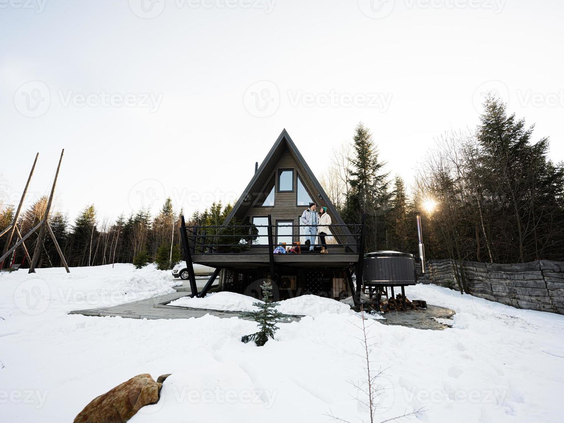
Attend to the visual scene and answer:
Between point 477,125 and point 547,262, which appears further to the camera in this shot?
point 477,125

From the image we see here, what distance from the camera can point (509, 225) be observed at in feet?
40.5

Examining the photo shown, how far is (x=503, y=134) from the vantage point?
49.4ft

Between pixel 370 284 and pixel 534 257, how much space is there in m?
10.4

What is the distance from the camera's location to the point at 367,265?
899 centimetres

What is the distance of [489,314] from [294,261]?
6.20m

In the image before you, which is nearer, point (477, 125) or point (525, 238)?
point (525, 238)

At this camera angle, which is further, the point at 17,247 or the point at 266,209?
the point at 17,247

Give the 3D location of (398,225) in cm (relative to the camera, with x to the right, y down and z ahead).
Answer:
(1124, 139, 2400)

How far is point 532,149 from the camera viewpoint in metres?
13.9

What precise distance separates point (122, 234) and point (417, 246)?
165 ft

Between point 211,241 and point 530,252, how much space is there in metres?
15.5

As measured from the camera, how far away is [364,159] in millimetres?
26147

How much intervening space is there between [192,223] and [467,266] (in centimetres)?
4943

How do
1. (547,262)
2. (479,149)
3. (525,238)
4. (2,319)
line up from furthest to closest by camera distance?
(479,149) > (525,238) > (547,262) > (2,319)

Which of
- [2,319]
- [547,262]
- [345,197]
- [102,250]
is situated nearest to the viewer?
[2,319]

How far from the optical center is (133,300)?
10.6 meters

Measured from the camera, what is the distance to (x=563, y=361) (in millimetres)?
3752

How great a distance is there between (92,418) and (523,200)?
17223mm

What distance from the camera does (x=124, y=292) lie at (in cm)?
1152

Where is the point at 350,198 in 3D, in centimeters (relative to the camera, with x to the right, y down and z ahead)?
(696, -128, 2538)

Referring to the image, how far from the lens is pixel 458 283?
42.9ft

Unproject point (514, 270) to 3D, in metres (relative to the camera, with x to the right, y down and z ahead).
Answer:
(8.88, 2.25, 9.35)
